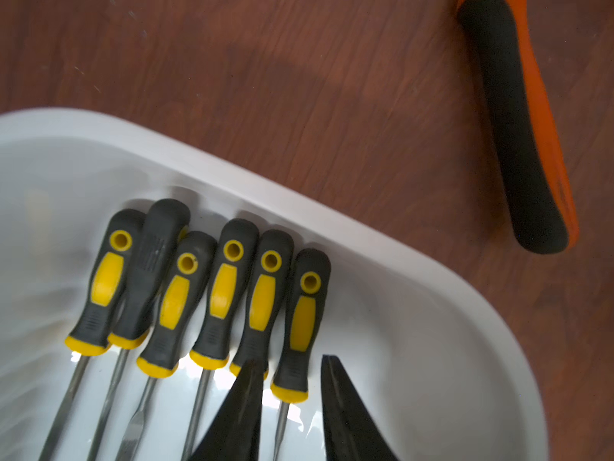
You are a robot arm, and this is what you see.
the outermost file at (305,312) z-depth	4.1 in
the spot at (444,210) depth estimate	4.9 in
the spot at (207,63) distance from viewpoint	4.5 in
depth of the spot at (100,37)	4.4 in
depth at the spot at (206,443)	2.3 in
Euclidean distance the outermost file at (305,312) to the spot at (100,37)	5.7 in
